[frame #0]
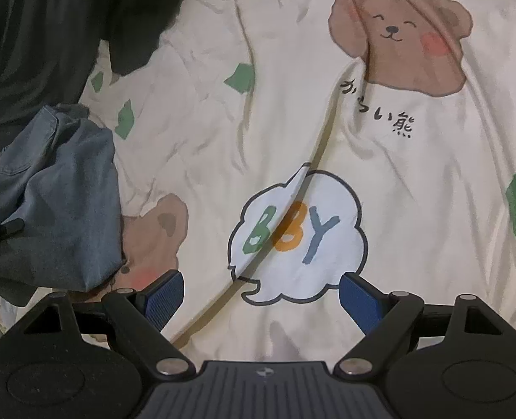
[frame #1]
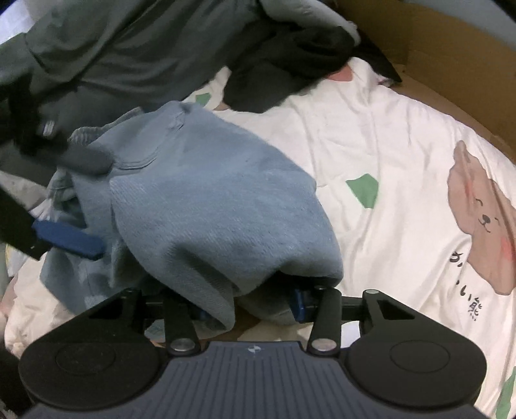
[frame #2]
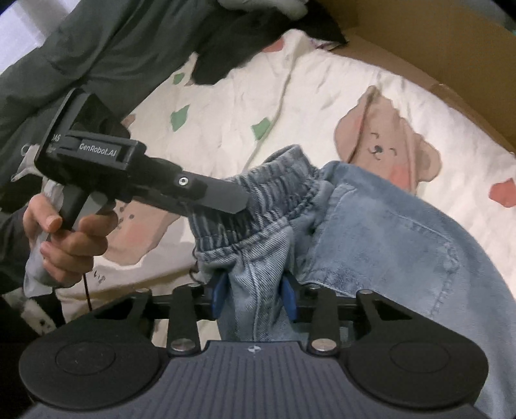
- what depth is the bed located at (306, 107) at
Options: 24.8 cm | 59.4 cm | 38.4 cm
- 38.4 cm
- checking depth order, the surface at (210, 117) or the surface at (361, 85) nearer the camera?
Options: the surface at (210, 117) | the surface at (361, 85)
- the surface at (361, 85)
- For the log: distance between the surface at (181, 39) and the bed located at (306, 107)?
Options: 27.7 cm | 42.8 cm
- 42.8 cm
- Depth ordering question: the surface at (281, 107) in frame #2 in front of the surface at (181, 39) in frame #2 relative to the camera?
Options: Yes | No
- Yes
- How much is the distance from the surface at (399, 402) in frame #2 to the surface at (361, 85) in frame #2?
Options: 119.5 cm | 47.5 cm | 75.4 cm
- 47.5 cm
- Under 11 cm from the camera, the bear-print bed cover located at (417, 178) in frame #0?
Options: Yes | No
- No
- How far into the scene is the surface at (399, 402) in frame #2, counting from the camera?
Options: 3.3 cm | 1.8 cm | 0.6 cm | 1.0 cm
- 3.3 cm
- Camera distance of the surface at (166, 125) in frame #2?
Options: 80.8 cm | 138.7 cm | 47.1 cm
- 47.1 cm
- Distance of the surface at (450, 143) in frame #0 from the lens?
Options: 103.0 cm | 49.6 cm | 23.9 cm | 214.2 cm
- 23.9 cm
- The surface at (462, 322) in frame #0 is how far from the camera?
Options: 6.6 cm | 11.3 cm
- 6.6 cm
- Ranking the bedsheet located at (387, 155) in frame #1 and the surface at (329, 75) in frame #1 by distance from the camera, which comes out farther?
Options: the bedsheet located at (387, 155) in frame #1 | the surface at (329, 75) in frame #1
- the surface at (329, 75) in frame #1
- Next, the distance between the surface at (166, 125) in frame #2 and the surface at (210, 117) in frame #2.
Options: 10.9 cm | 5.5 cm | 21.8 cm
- 10.9 cm
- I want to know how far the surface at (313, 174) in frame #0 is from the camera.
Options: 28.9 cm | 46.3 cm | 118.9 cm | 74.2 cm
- 28.9 cm
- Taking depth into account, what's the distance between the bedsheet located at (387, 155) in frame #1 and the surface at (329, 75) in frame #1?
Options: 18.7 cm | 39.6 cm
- 18.7 cm
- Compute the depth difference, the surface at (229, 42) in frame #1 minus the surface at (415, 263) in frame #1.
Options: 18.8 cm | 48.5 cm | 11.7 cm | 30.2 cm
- 18.8 cm
